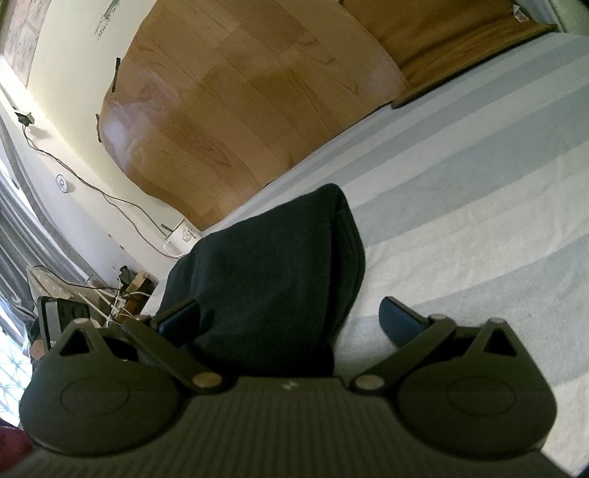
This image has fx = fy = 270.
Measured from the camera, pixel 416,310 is 132 mm away.
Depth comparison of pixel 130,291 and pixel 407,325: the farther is pixel 130,291.
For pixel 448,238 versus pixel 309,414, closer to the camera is pixel 309,414.
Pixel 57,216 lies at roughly 896 mm from the camera.
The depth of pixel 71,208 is 833 mm.
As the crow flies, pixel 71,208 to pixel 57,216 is 178 mm.
